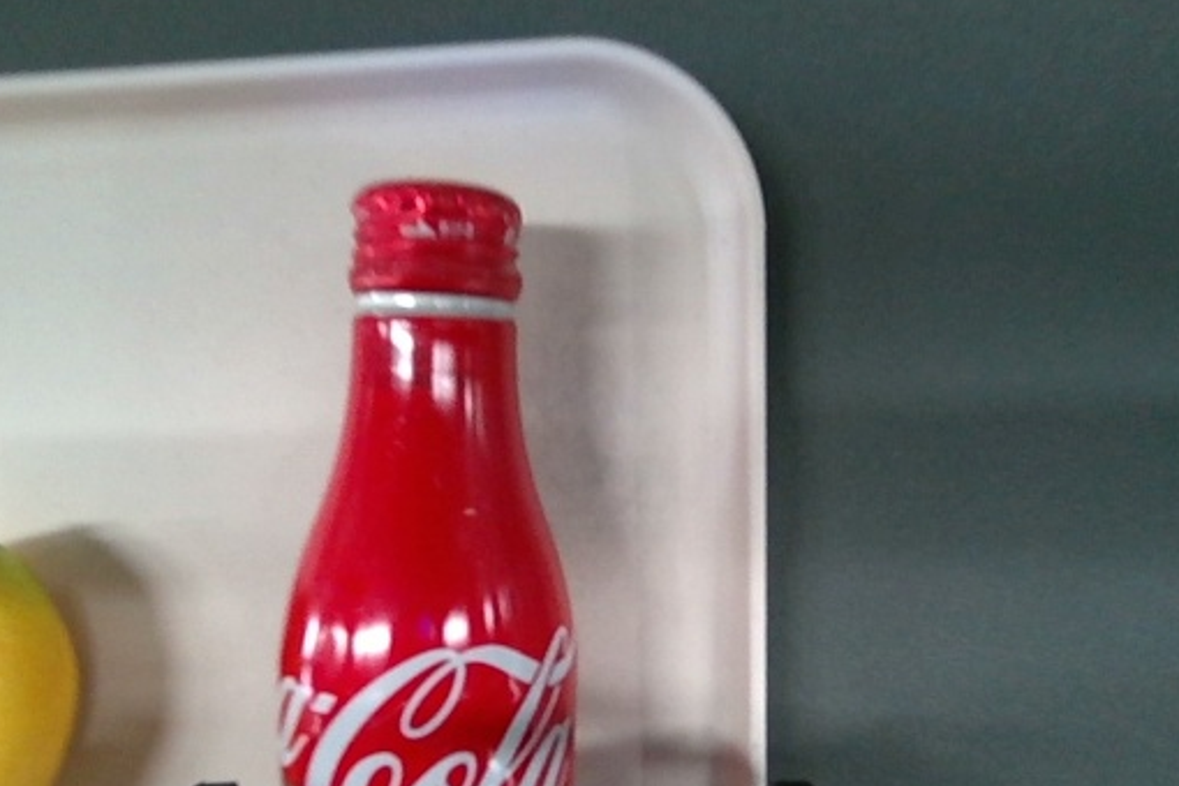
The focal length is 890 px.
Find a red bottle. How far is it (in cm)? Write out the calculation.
Position in the image: (431, 655)
Opposite edges: (290, 613), (569, 613)
Size in pixels = 569 - 290 = 279 px
Actual size: about 4.5 cm
Distance from the camera = focal length * actual size / size in pixels = 890 * 4.5 / 279 = 14.4 cm
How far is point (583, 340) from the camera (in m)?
0.179
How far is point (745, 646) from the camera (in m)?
0.177
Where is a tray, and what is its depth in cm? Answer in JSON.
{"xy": [75, 306], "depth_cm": 18.5}
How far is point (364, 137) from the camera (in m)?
0.177
